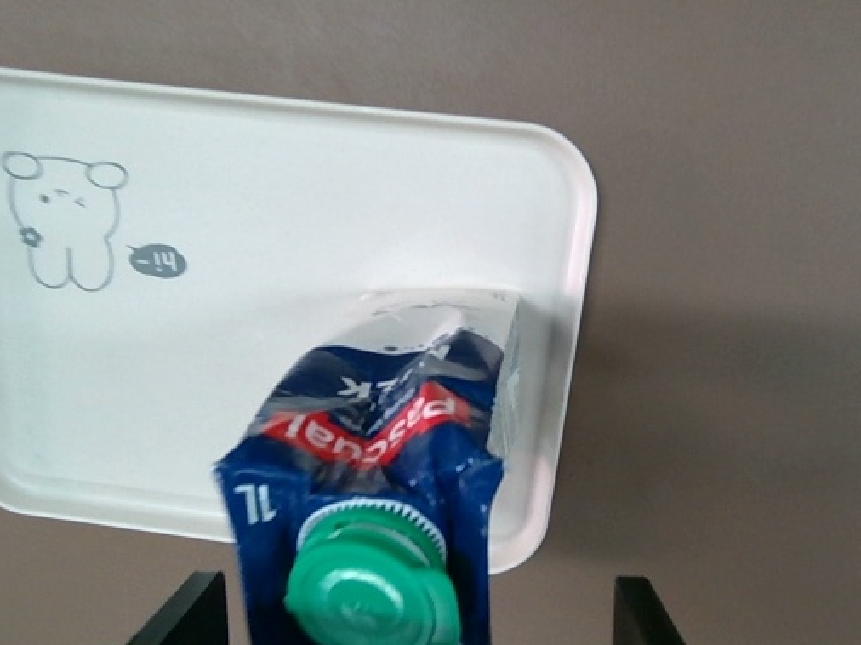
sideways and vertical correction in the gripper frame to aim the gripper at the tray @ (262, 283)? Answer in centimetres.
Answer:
8.8 cm to the left, 7.5 cm up
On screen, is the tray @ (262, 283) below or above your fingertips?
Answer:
above
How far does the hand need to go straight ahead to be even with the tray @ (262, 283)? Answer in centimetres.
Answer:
about 16.4 cm
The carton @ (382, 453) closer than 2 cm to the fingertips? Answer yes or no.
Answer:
no
